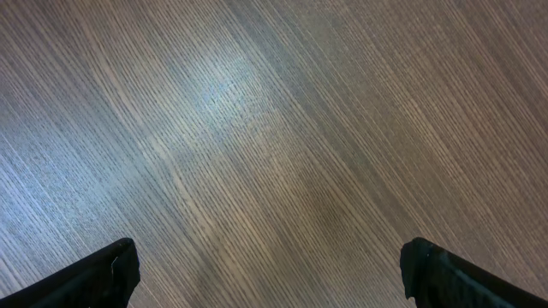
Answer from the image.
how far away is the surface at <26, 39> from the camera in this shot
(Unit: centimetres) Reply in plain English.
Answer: Somewhere near 19.5 centimeters.
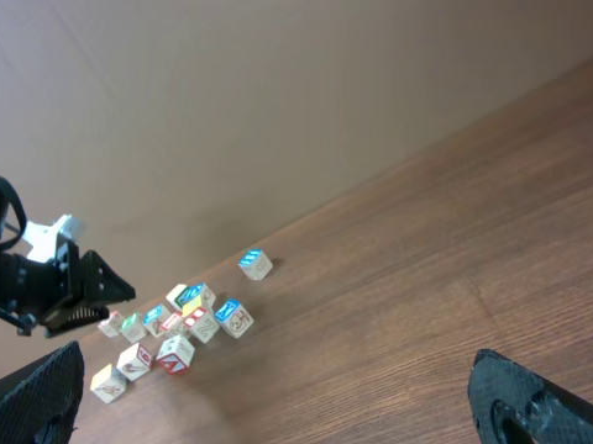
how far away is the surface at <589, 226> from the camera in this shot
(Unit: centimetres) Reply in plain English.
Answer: Somewhere near 32.7 centimeters.
